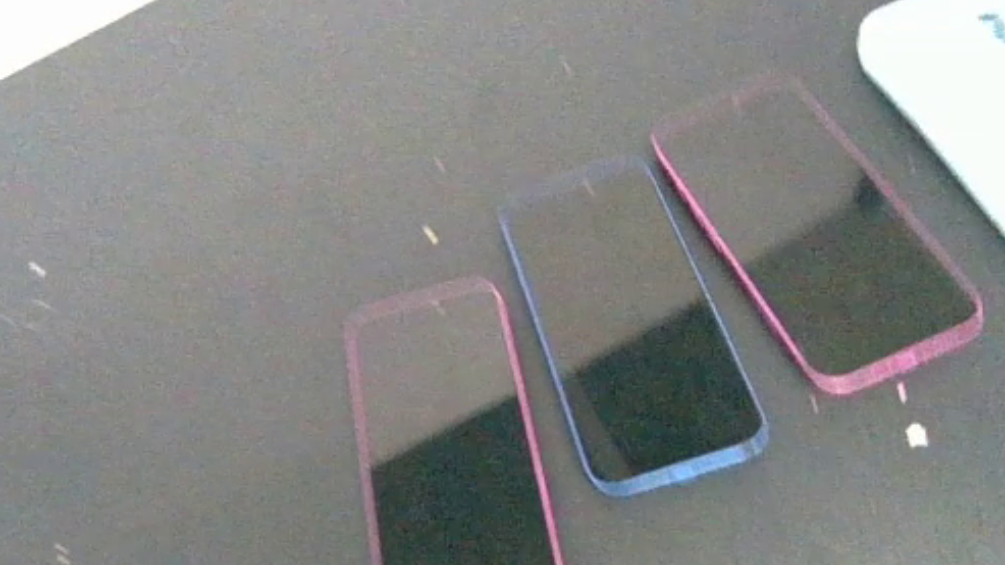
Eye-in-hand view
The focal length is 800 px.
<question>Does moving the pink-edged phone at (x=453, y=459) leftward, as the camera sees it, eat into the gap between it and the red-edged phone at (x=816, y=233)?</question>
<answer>no</answer>
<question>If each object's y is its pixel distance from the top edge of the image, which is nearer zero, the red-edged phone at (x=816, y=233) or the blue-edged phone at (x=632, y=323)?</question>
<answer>the red-edged phone</answer>
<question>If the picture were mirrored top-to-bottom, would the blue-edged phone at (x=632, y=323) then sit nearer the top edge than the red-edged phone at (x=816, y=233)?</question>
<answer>yes</answer>
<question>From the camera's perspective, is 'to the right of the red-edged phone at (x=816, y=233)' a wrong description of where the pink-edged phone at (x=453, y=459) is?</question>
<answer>yes</answer>
